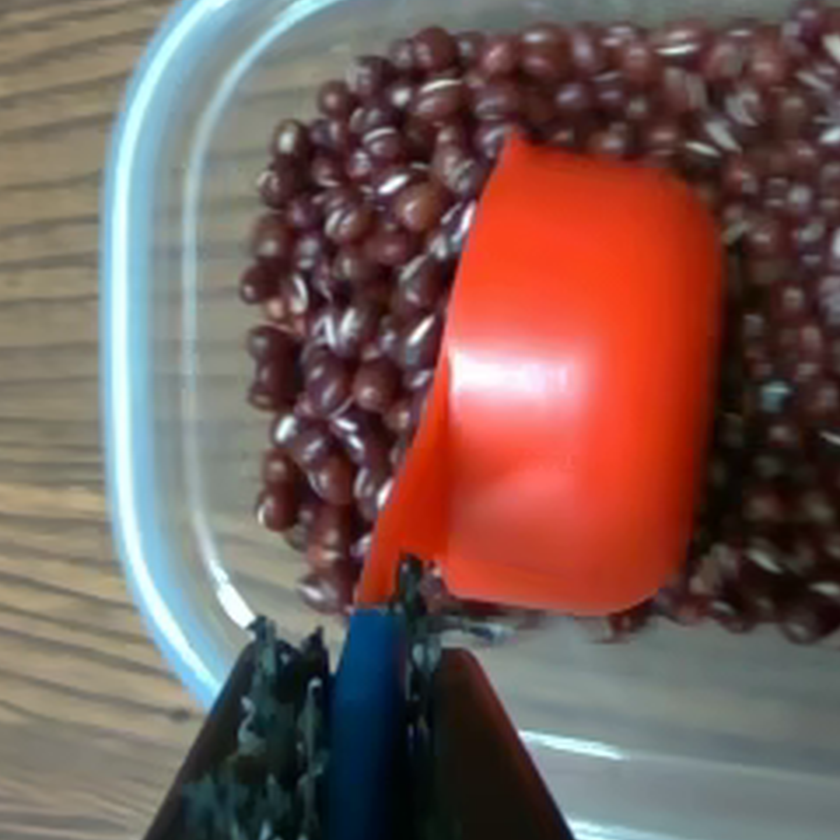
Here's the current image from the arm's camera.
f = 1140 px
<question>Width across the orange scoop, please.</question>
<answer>33 mm</answer>
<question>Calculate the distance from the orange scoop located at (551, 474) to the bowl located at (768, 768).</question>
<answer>100 mm</answer>
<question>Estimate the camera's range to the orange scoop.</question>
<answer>129 mm</answer>
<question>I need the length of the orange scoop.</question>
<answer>56 mm</answer>
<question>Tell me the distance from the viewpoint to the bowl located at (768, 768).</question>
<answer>194 mm</answer>
